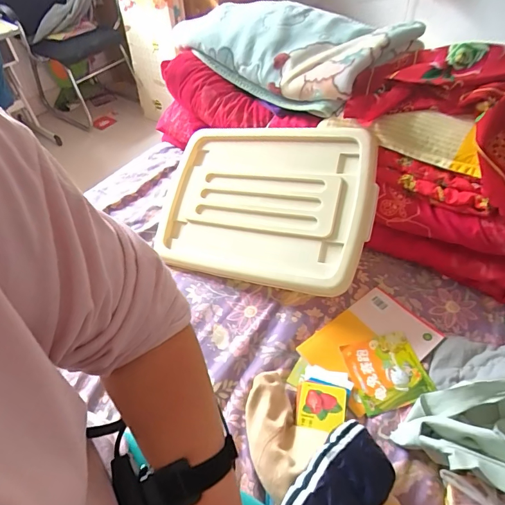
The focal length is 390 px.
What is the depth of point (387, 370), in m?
0.73
